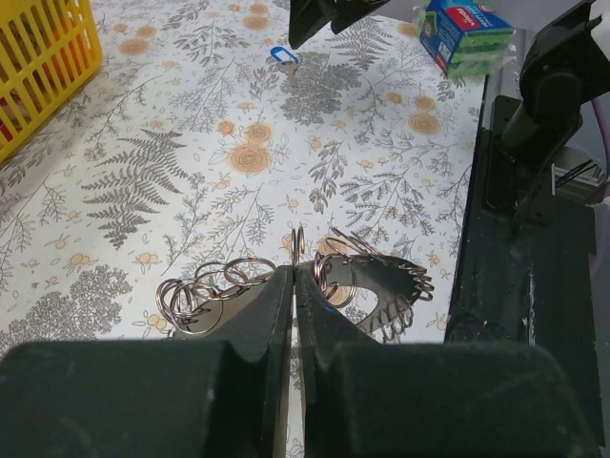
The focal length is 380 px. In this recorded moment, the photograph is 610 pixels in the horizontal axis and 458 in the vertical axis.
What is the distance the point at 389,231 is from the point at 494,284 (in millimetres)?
107

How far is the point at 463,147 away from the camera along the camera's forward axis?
43.9cm

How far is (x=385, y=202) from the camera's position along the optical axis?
1.270 feet

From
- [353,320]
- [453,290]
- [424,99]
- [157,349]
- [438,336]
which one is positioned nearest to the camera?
[157,349]

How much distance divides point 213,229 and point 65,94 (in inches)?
10.01

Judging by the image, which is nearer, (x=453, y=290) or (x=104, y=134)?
(x=453, y=290)

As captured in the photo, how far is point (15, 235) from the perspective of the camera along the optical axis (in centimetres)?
34.0

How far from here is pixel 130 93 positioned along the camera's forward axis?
0.456 m

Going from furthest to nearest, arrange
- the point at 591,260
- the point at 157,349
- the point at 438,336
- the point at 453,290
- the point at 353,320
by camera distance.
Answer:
the point at 591,260
the point at 453,290
the point at 438,336
the point at 353,320
the point at 157,349

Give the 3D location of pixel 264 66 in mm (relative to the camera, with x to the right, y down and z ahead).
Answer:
(-45, -224, 502)

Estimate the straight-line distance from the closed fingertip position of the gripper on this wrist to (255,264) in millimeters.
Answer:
193

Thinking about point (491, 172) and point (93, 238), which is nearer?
point (93, 238)

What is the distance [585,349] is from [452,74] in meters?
0.375

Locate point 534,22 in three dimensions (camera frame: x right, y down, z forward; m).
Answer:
(0.371, -0.329, 0.579)

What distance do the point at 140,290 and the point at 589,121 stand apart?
57.4 cm

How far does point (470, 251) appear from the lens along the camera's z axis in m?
0.362

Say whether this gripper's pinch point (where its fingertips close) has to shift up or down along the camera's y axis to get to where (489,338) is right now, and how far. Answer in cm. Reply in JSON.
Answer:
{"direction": "down", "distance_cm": 7.2}

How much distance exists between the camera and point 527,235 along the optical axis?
37.6 cm

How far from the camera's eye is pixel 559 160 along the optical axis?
1.445 feet

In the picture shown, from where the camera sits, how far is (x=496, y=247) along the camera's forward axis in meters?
0.366

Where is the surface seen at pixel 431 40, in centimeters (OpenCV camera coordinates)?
(19.1, -27.4, 53.0)

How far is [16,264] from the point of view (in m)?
0.325

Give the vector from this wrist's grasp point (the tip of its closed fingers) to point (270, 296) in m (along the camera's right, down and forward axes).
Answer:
(-0.007, 0.001, -0.040)

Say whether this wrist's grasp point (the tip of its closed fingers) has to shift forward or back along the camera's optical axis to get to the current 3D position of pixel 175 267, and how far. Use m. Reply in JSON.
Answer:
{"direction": "forward", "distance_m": 0.183}

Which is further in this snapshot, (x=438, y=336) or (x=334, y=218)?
(x=334, y=218)

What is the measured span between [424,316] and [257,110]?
0.989 feet

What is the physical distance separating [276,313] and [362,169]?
336 mm
